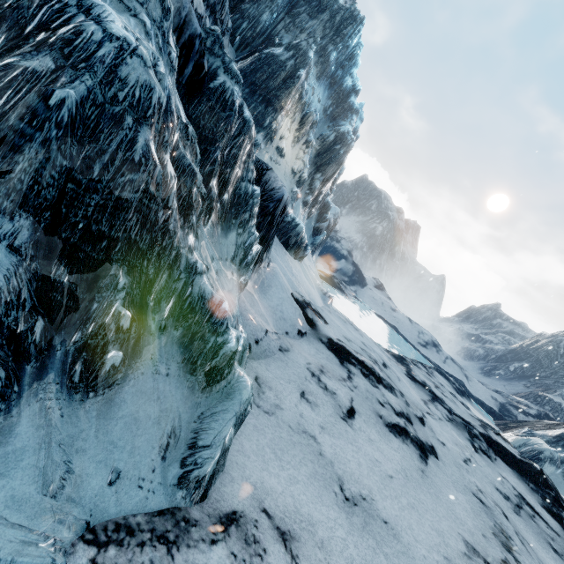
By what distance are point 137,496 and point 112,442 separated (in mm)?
518

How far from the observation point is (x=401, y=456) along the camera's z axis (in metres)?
7.04

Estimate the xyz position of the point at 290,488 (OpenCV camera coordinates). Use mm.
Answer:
(119, 2931, 4000)

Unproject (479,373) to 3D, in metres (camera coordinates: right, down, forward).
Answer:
(41.59, 19.17, 59.28)

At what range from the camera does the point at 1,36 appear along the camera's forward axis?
1830mm

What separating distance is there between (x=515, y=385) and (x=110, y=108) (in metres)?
72.0

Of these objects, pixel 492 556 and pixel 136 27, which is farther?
pixel 492 556

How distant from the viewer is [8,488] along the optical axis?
1779 millimetres

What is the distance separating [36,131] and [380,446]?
7.91m

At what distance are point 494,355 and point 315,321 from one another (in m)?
70.6

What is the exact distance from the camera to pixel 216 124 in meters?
4.65

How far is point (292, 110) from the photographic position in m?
15.2

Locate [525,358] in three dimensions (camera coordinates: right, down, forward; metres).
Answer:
(50.95, 15.94, 58.97)

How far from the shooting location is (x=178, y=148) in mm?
3025

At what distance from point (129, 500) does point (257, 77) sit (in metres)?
15.7

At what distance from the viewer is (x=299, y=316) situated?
9.86 metres

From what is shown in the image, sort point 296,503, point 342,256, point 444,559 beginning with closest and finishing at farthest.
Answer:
1. point 296,503
2. point 444,559
3. point 342,256

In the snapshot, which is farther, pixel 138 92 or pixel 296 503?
pixel 296 503

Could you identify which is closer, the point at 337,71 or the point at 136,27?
the point at 136,27

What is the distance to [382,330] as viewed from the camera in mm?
31609

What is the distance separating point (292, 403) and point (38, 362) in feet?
14.8

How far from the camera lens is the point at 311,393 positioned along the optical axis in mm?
6465

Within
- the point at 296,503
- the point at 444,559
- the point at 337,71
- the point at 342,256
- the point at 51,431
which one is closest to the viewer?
the point at 51,431
